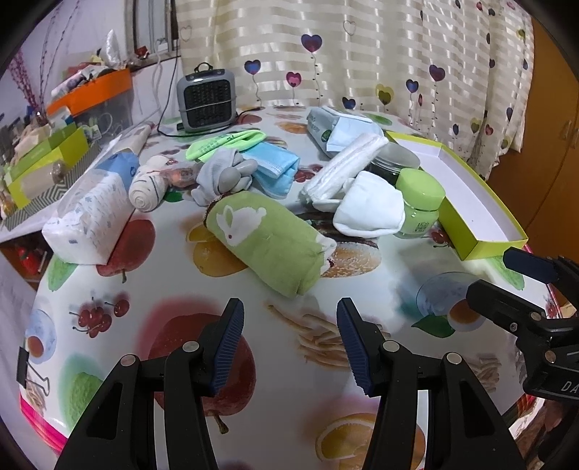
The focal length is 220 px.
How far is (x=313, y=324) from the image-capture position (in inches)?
6.10

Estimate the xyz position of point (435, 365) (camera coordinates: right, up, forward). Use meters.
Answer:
(0.057, -0.046, 0.063)

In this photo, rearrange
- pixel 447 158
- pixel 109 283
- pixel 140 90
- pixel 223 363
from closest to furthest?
pixel 223 363 → pixel 109 283 → pixel 447 158 → pixel 140 90

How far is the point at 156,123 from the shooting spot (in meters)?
0.545

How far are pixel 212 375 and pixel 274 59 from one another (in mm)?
693

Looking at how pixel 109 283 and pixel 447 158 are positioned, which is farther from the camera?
pixel 447 158

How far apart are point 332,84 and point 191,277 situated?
68.3 centimetres

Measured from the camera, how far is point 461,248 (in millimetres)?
197

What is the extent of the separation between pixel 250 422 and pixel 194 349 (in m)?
0.081

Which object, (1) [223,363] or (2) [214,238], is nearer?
(1) [223,363]

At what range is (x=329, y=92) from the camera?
575mm

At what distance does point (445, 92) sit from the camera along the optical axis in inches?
20.41

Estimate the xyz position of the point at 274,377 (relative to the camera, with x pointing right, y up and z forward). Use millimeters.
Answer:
(-10, -87, 128)

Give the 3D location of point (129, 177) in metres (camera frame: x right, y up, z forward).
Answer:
(-0.195, 0.083, 0.212)

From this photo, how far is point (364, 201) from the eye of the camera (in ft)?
0.594

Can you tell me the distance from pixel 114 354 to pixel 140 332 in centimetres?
3.4

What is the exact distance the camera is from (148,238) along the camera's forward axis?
206 mm

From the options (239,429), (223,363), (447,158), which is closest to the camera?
(223,363)

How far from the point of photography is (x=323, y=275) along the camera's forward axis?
185mm

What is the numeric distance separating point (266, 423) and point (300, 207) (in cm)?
20.5

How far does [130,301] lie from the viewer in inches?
6.17

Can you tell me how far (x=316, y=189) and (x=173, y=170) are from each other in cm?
15.8

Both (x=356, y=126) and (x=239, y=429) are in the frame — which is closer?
(x=239, y=429)
